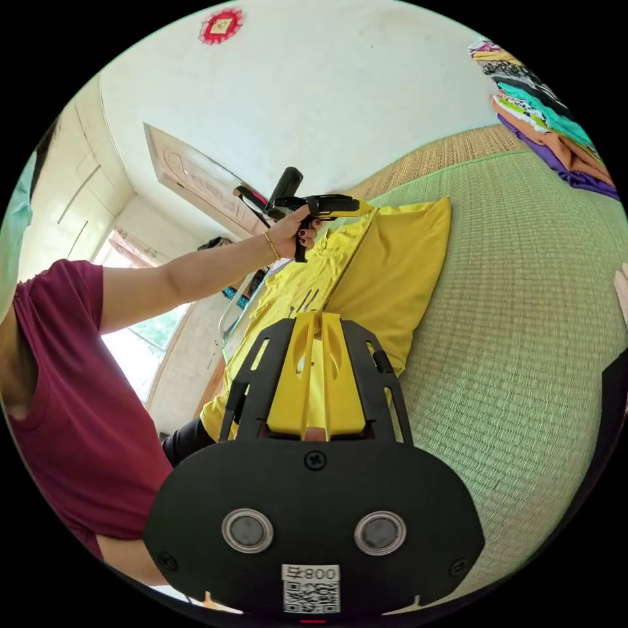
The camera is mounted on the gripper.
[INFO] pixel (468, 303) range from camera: 7.2 inches
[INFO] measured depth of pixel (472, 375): 5.7 inches
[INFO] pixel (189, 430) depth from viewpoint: 18.3 inches
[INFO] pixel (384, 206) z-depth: 18.5 inches
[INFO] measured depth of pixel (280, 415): 2.4 inches
